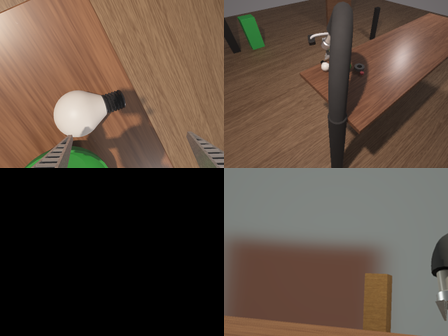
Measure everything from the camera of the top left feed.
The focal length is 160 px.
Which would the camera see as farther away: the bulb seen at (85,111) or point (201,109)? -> point (201,109)
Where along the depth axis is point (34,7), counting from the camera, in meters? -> 0.183 m
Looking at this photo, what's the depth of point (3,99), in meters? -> 0.187 m
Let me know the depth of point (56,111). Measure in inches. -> 6.7 in
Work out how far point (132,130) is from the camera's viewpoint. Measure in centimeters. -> 24.9 cm
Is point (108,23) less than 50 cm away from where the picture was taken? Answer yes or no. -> no
